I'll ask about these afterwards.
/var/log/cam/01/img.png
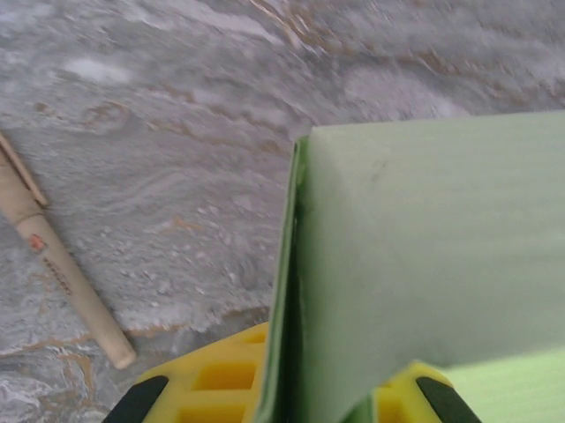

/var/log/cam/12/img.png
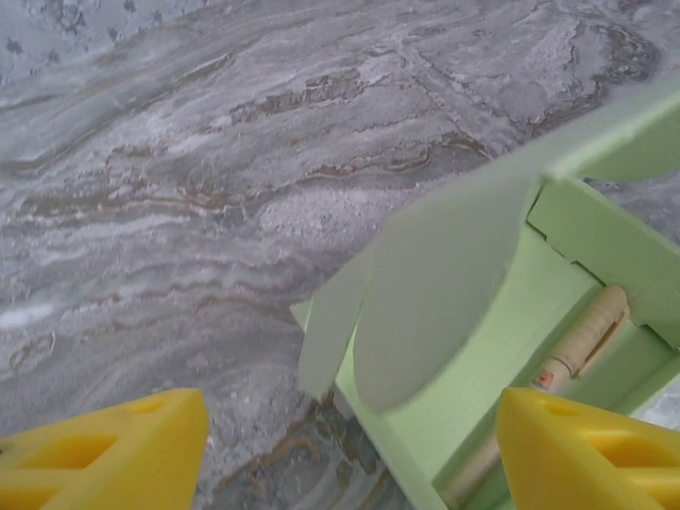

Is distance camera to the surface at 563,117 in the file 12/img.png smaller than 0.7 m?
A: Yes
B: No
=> A
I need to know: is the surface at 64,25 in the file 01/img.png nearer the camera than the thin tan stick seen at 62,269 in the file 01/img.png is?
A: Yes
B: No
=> B
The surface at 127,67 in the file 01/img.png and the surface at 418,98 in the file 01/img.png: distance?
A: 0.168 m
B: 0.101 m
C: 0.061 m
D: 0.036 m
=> A
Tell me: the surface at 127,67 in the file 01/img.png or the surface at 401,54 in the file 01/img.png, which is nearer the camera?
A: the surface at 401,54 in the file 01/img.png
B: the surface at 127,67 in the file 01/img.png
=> B
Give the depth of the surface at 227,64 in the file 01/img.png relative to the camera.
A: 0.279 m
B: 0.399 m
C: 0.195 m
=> C
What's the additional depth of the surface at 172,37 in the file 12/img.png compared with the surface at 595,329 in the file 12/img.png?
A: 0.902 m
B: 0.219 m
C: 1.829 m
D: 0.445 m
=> B
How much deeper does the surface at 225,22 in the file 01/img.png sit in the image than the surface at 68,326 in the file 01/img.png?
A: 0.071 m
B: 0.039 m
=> B
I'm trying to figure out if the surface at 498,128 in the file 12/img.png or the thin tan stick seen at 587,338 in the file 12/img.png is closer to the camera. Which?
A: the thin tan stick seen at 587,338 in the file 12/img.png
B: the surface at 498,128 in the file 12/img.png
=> A
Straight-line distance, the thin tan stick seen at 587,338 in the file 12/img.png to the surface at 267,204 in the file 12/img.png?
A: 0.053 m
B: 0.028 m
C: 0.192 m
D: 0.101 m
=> C
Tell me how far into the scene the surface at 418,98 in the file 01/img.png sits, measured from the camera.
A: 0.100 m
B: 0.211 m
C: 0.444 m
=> B
